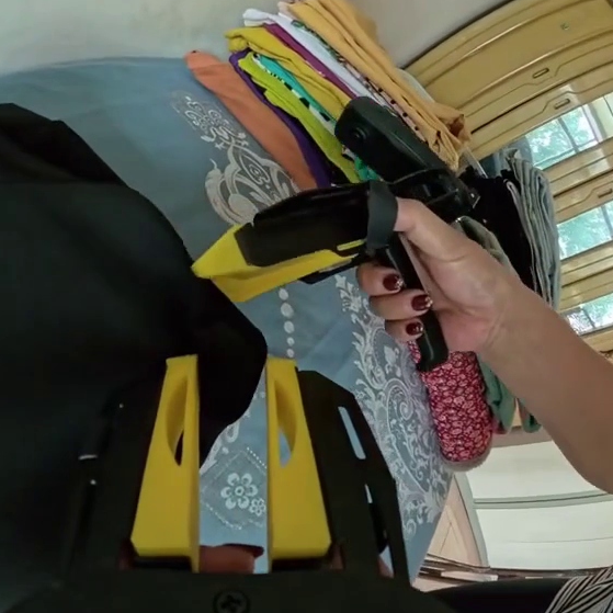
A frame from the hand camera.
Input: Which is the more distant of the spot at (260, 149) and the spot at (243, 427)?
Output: spot at (260, 149)
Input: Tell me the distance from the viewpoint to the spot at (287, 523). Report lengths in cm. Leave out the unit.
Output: 6.0
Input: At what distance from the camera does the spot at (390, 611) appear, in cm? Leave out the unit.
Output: 3.9
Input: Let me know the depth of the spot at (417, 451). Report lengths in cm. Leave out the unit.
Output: 58.9
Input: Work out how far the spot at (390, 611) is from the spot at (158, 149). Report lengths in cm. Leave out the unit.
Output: 54.0
